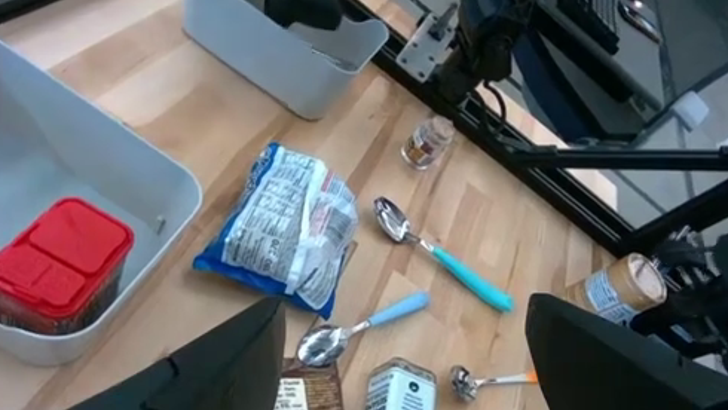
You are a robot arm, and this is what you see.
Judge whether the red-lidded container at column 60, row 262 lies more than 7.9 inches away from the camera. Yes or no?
Yes.
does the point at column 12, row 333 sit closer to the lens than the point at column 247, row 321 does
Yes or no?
No.
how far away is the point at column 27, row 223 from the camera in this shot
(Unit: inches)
About 13.1 inches.
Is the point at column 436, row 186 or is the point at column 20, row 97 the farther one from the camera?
The point at column 436, row 186.
